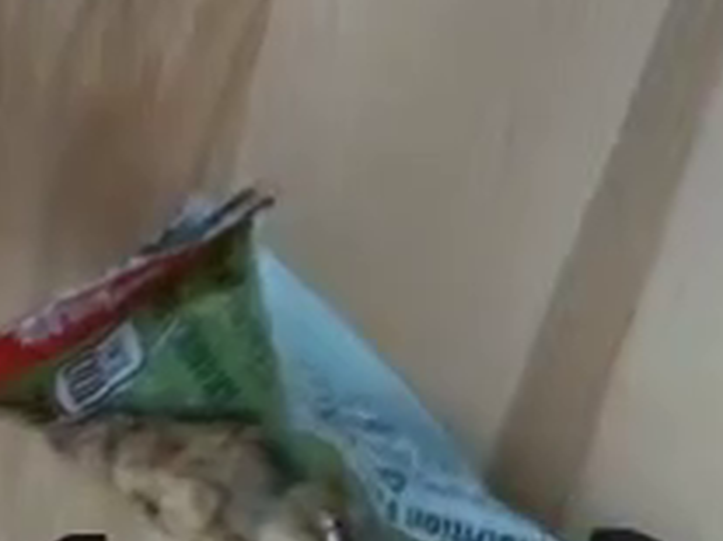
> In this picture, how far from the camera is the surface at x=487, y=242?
Depth: 14.3cm.
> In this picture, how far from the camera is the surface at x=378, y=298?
Depth: 14.3cm.
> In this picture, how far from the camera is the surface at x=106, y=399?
Depth: 11.6cm.
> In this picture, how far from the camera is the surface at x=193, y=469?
Depth: 11.8cm.
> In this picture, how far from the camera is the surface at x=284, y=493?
Depth: 12.1cm.
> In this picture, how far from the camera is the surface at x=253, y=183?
Depth: 13.5cm.
